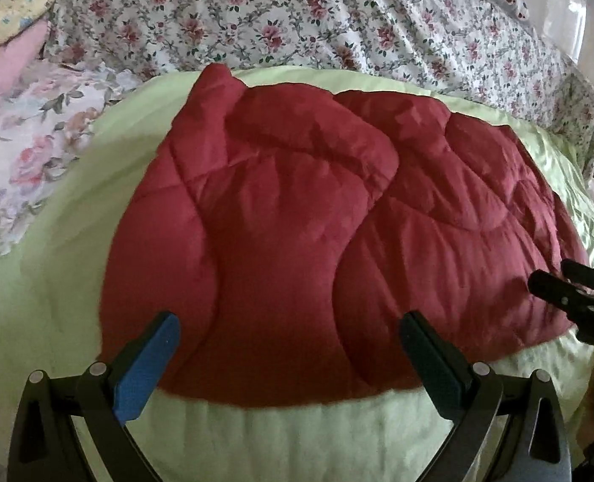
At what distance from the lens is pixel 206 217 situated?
0.489ft

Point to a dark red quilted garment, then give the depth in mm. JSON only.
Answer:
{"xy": [323, 223], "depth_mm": 149}

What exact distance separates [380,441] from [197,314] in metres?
0.171

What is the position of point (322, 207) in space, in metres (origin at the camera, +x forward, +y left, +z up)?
(0.154, -0.015, 0.020)

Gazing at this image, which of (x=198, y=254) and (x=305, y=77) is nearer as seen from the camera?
(x=198, y=254)

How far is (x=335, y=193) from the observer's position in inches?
6.33

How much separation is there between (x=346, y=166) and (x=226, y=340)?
134 millimetres

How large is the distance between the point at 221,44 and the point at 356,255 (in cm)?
46.4

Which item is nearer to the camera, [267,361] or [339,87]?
[267,361]

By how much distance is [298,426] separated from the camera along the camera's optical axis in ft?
0.516

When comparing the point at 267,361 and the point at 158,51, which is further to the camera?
the point at 158,51

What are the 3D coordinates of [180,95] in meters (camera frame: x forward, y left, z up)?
(0.359, 0.197, 0.247)

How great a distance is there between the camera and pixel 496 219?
157 mm

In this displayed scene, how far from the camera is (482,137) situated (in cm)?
21.7

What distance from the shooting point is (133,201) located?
0.486 ft

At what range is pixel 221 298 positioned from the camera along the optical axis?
12.5 centimetres

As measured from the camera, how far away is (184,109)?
19.3 centimetres

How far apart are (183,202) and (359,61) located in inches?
17.89

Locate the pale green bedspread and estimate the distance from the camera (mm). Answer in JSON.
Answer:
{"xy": [284, 446], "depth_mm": 147}

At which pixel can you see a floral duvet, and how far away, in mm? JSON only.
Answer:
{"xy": [301, 16], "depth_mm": 331}
